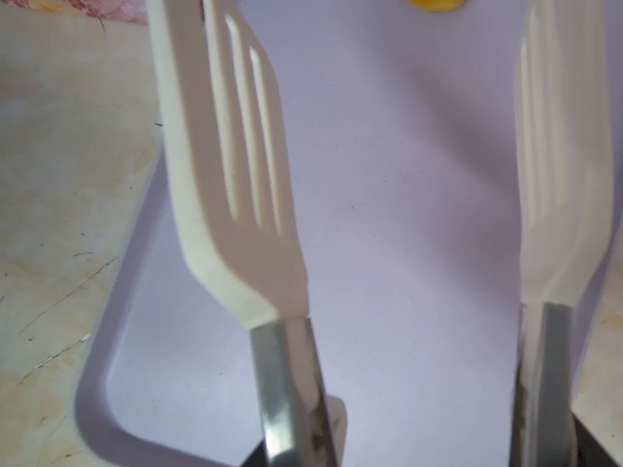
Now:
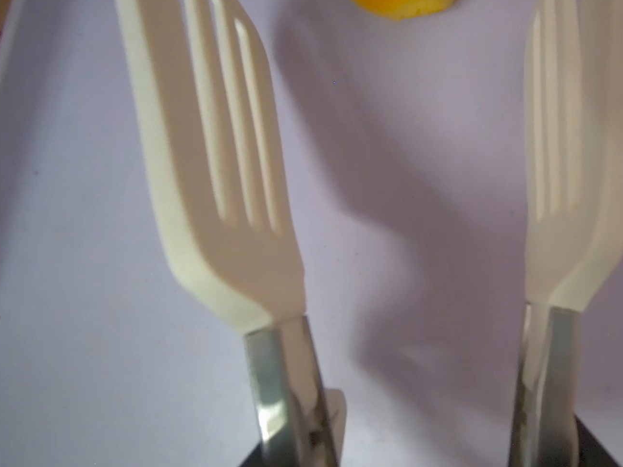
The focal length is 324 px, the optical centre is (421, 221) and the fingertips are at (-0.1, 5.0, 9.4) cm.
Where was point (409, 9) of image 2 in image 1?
[436, 6]
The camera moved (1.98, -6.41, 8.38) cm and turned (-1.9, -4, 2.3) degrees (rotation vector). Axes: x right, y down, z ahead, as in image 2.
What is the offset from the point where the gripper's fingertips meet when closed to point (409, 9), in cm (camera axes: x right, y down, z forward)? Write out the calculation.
Match in image 1: (436, 6)
Lens distortion: small
With the camera's turn undone = (436, 6) rotated by (1.9, 4, -2.3) degrees = (450, -12)
Parallax in x = 450 - 409 = 41 px
Pixels from centre = 450 - 421 = 29 px
Depth = (focal length * move right - pixels from centre * move ahead) / parallax = (324 * 1.98 - 29 * 8.38) / 41 = (641.52 - 243.02) / 41 = 398.5 / 41 = 9.7 cm
Right of the camera: about -0.4 cm
Down from the camera: about -6.0 cm
From the fingertips = (right, down, depth) - fingertips = (-0.4, -6.0, 9.7) - (-0.1, 5.0, 9.4) = (-0.3, -11.0, 0.3) cm
Between the fingers? no
